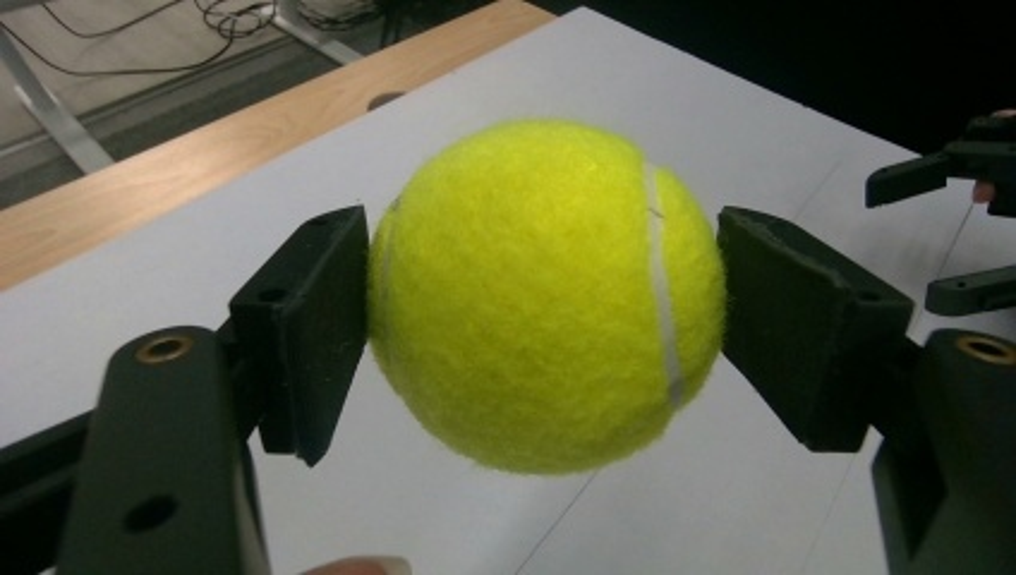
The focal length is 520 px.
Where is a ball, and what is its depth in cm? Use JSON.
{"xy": [545, 293], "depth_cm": 6.6}
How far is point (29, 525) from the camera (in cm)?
6.3
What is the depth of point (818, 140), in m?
0.442
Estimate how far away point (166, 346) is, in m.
0.073
